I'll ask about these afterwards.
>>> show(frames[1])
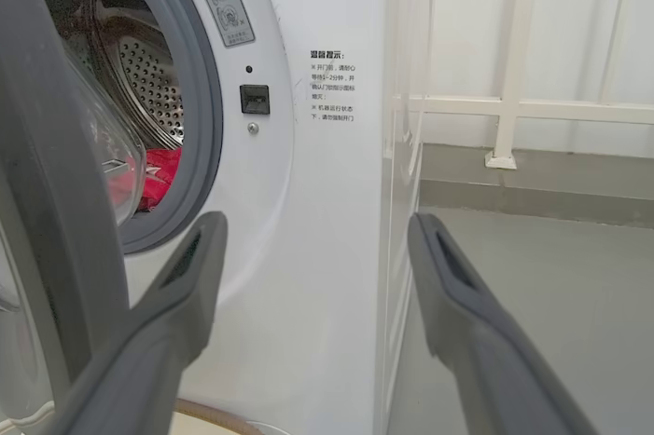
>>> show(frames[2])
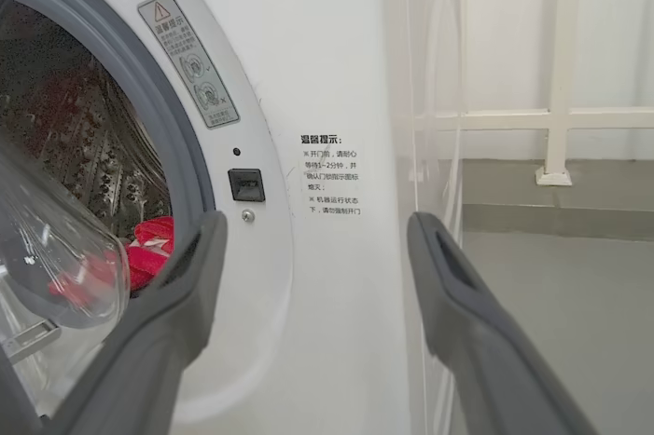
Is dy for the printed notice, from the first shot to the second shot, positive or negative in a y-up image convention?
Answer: negative
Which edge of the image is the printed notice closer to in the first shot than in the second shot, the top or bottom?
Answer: top
